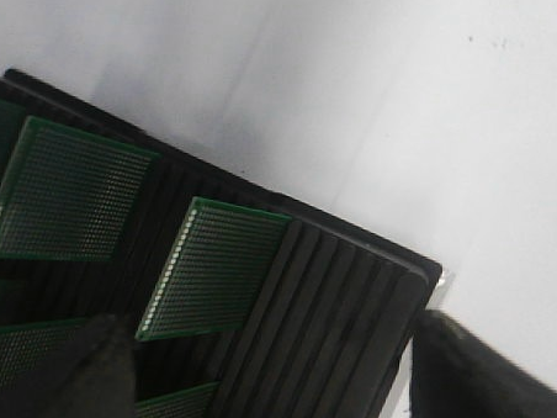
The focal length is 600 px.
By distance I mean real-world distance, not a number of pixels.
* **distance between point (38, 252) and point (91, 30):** 148 millimeters
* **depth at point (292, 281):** 288 millimeters
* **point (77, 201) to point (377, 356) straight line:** 155 millimeters
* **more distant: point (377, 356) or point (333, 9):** Point (333, 9)
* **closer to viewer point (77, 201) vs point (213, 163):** Point (77, 201)
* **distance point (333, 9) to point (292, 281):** 150 millimeters
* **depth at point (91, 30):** 349 millimeters
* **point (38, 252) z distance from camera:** 264 millimeters
